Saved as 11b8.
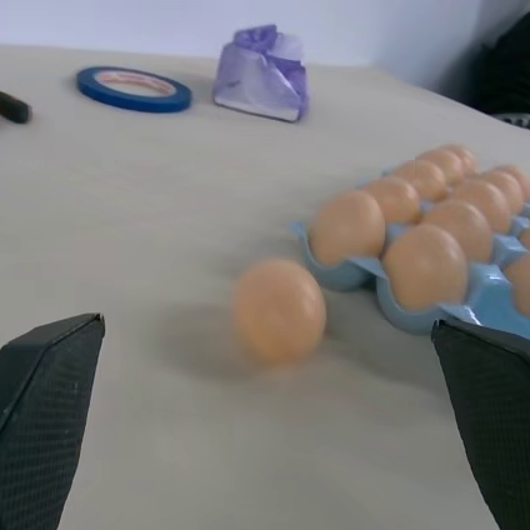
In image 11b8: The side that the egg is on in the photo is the right.
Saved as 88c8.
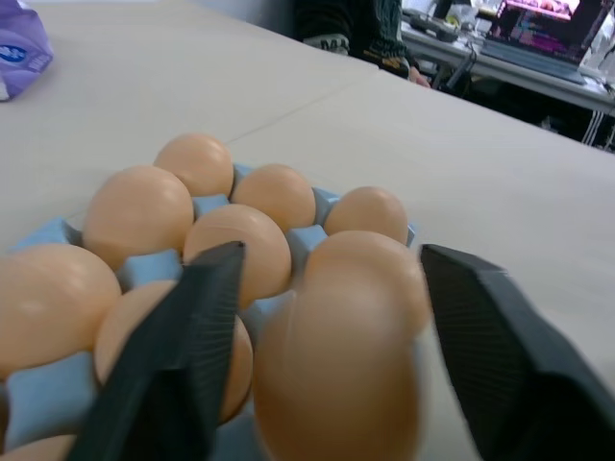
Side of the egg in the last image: left.
